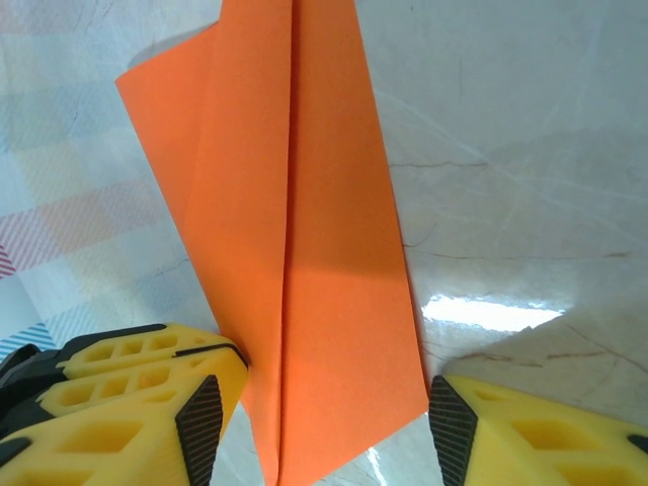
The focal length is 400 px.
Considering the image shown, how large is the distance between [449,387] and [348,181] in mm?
47

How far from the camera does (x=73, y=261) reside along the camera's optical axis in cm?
29.9

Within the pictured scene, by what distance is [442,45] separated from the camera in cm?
6.3

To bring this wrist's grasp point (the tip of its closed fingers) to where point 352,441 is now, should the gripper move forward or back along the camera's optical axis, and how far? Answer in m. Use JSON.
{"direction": "forward", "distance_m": 0.035}

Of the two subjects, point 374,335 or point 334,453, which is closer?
point 374,335

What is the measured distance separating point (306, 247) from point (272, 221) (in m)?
0.012

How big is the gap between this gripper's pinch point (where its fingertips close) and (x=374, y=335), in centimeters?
1.9

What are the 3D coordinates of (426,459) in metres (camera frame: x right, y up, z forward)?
(0.029, -0.058, 0.107)

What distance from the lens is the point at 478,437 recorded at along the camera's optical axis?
66 millimetres

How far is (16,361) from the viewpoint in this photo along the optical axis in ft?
0.561

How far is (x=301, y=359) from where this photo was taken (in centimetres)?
12.8

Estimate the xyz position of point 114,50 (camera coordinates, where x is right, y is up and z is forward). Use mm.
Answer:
(-69, 65, 132)

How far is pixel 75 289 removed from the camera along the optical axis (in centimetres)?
33.3

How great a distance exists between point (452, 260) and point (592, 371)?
3.0 centimetres

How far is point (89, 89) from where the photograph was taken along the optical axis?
157mm

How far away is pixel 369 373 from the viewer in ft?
0.353

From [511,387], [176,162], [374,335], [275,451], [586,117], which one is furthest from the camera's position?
[275,451]

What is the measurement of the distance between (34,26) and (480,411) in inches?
8.59

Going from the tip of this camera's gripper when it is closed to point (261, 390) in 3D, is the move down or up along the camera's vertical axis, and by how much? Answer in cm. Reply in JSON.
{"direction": "down", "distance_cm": 2.1}

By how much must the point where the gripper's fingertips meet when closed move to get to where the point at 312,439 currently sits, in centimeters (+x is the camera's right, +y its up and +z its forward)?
(-0.4, -3.7, 5.3)

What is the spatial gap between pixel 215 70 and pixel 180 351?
0.329ft

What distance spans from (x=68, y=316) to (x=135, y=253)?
287 millimetres

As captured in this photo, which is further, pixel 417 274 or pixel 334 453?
pixel 334 453

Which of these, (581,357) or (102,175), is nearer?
(581,357)

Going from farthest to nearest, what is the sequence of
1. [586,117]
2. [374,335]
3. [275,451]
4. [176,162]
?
[275,451] > [176,162] > [374,335] > [586,117]

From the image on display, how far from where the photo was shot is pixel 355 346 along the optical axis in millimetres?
107

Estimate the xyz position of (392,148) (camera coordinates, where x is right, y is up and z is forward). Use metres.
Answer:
(0.014, 0.018, 0.076)
